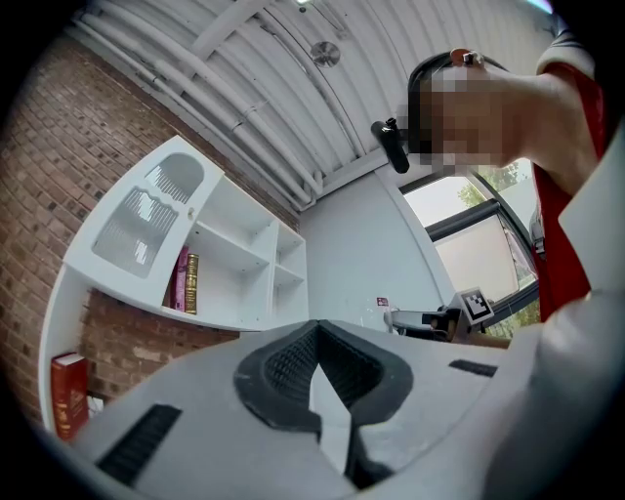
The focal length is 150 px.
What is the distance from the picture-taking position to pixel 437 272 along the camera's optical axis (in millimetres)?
783

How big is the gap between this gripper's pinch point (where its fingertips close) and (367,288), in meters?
1.02

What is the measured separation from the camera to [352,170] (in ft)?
5.06

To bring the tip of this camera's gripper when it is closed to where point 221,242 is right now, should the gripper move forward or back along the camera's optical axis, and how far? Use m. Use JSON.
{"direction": "forward", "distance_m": 0.458}

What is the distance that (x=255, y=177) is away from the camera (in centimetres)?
134.1

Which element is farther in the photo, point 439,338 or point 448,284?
point 448,284

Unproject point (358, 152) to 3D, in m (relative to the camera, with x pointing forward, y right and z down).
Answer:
(1.513, 0.527, -1.133)

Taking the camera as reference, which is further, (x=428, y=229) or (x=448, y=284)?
(x=428, y=229)

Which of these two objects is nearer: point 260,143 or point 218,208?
point 218,208

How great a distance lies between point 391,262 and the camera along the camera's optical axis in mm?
1009

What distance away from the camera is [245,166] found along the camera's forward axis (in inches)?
48.49

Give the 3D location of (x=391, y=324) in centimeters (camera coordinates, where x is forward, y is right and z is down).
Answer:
(23.5, 14.1, 13.9)

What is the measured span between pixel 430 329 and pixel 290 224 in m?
1.61

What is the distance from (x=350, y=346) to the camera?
7.4cm

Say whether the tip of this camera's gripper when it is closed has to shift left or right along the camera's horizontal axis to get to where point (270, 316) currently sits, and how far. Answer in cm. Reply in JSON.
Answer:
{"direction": "left", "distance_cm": 20.2}

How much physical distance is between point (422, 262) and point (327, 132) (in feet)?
5.00

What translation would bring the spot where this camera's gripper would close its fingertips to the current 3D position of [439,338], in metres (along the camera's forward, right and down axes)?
(0.073, 0.207, 0.100)

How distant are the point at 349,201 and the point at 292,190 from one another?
611mm

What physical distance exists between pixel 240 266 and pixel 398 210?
1.26 meters

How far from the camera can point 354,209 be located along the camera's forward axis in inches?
56.46

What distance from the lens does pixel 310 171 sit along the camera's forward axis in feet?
5.55

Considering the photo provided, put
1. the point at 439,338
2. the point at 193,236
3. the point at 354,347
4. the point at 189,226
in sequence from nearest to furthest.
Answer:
the point at 354,347, the point at 439,338, the point at 189,226, the point at 193,236

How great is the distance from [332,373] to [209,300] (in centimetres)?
75.4

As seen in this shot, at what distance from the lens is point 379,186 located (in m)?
1.39

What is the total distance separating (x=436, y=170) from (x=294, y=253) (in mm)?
1950

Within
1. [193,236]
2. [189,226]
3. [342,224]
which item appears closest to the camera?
[189,226]

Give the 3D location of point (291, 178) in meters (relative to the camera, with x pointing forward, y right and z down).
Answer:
(1.320, -0.214, -0.679)
